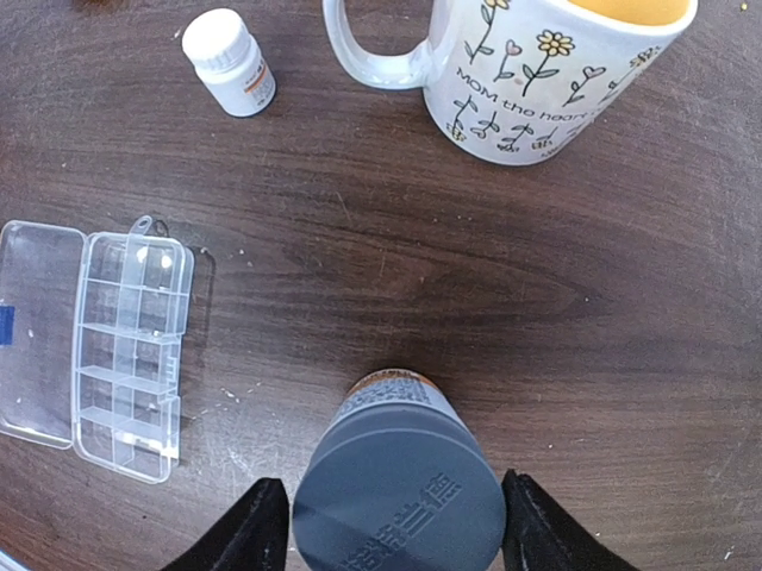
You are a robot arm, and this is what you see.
Q1. The upright grey-capped bottle at (x=398, y=494) is fixed in place; which horizontal direction should the flowered mug at (x=549, y=70) be shifted to reach it?
A1. Left

Q2. So if the arm pushes the gripper 10 cm forward, do the fingertips end up past the flowered mug at (x=549, y=70) or not?
A2. Yes

Q3. Regarding the picture, is the flowered mug at (x=549, y=70) down or up from the upright grey-capped bottle at (x=398, y=494)?
A3. Up

